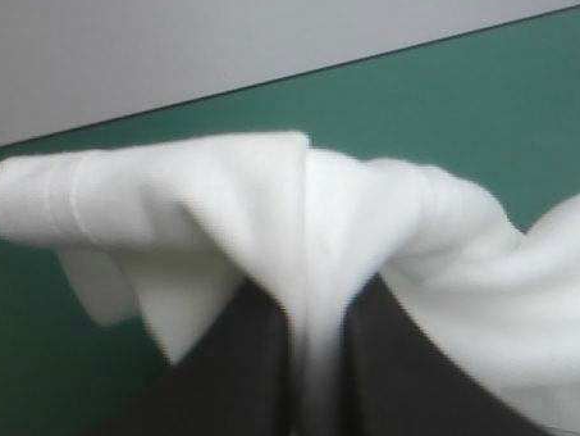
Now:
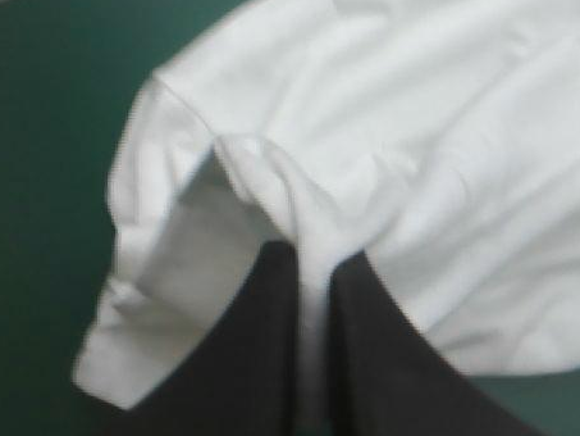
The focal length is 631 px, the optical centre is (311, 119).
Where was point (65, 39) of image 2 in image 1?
hidden
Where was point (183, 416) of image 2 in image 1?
on the gripper
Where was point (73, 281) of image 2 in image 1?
out of view
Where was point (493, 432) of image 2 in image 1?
on the gripper
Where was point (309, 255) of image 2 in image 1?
moved
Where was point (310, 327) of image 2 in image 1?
moved
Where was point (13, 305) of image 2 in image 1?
out of view
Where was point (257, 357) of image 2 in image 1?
on the gripper
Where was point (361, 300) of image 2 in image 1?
on the gripper
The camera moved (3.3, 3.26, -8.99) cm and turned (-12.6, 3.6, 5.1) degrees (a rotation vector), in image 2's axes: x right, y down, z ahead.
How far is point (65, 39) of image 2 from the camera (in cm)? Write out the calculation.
Match in image 1: hidden, so can't triangulate
Depth ~ 35.9 cm
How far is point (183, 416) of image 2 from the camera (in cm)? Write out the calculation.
Match in image 1: it moves with the camera, so can't triangulate
Depth ~ 6.5 cm
